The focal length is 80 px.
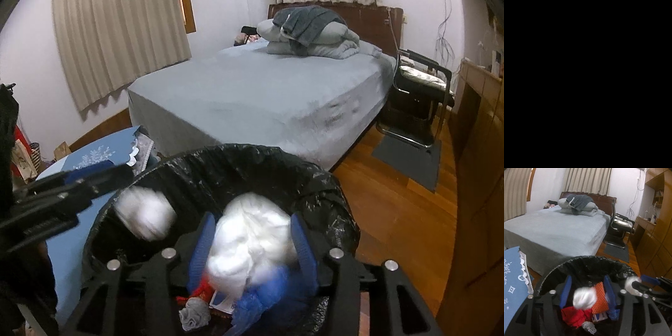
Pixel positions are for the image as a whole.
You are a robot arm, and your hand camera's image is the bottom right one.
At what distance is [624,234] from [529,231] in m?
1.939

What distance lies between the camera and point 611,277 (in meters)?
0.296

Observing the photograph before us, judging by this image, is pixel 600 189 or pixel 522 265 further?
pixel 600 189

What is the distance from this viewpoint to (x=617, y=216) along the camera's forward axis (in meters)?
1.245

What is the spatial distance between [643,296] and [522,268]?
37.0 centimetres

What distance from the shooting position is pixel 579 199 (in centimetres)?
110.6

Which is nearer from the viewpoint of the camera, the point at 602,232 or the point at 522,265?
the point at 522,265

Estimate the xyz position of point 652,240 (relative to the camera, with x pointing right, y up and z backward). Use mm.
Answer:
(1014, 203, -940)

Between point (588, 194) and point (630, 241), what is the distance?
1.824 m

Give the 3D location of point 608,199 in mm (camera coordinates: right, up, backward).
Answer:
(568, 1468, -1779)

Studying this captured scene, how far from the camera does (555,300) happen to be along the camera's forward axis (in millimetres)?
62

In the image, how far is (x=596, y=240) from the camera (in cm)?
84.8

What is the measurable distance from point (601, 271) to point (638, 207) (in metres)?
2.358

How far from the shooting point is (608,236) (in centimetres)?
187.6

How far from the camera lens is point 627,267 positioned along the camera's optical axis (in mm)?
268

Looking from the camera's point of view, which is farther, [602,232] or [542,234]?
[602,232]

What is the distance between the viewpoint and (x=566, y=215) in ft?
3.999
